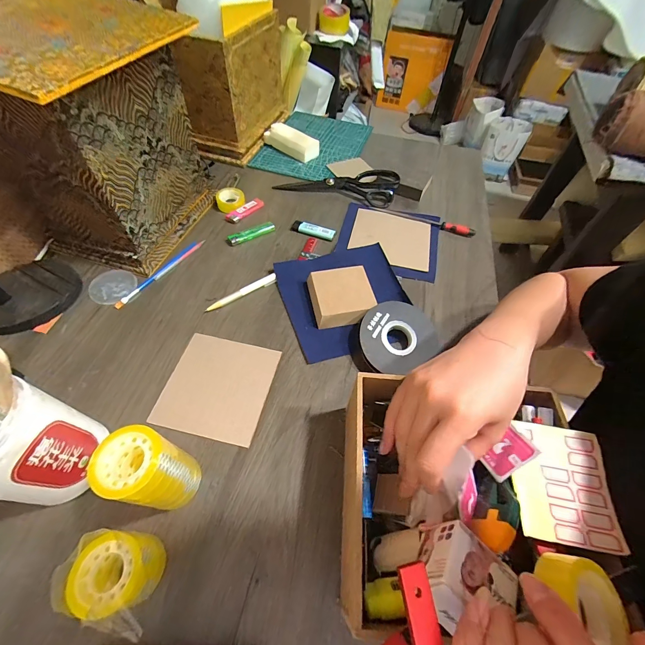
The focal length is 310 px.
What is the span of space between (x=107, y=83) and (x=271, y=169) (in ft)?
1.16

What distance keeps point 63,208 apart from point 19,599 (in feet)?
1.44

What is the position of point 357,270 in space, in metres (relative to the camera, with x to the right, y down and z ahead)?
(0.053, -0.079, 0.469)

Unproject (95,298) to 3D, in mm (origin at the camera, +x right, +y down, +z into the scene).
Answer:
(-328, -35, 447)

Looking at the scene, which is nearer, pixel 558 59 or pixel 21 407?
pixel 21 407

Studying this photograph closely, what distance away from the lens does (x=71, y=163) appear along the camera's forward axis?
36.2cm

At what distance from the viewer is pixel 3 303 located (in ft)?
1.35

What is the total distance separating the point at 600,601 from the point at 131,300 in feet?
1.80

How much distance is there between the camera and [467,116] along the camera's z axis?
89.19 inches

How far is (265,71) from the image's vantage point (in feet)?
2.16

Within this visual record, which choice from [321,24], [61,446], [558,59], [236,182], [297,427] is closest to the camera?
[61,446]

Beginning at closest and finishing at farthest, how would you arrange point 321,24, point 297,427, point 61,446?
point 61,446
point 297,427
point 321,24

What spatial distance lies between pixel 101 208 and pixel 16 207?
13.6 cm

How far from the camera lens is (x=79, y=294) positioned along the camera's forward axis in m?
0.45

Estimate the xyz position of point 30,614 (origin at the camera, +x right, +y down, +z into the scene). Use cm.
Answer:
(-25.1, 25.1, 26.5)

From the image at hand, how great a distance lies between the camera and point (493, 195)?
198.5cm

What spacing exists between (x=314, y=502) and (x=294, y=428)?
78mm

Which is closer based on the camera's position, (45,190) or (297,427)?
(297,427)

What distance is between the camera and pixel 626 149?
722 mm

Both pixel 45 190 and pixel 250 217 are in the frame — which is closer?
pixel 45 190

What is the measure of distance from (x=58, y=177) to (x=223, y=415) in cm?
36.0

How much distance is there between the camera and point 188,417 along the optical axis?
35.8 cm

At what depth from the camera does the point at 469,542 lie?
0.640 feet
